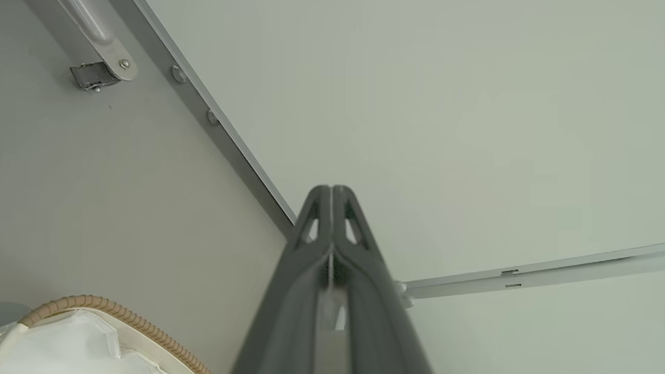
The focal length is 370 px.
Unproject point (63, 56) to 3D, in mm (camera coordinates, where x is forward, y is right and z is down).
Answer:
(502, -397, -193)

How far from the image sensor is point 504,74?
0.544 meters

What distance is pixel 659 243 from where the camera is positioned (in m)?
0.687

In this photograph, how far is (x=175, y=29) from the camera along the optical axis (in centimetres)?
58.3

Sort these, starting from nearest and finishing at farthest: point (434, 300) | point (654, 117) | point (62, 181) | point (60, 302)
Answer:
point (60, 302)
point (62, 181)
point (654, 117)
point (434, 300)

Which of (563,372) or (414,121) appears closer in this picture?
(414,121)

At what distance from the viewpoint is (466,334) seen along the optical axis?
3.277ft

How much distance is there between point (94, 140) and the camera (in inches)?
20.36

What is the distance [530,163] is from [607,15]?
0.821 feet

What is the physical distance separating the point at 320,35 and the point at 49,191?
0.438 m

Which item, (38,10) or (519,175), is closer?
(38,10)

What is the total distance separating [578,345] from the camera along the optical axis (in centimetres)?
94.4

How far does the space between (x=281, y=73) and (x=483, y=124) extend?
0.350m

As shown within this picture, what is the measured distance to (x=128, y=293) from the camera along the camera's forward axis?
0.507m

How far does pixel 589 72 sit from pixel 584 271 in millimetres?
474

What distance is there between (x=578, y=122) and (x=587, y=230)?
0.257 meters

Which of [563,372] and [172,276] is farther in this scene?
[563,372]

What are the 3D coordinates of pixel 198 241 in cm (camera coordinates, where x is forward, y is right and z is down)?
(65.2, -24.3, 9.8)

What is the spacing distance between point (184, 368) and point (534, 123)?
613mm

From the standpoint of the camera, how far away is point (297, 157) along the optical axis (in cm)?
71.1

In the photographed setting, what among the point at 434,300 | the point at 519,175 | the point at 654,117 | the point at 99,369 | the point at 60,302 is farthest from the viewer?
the point at 434,300

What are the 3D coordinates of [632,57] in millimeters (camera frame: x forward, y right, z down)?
(489, 415, -179)

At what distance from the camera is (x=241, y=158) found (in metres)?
0.821
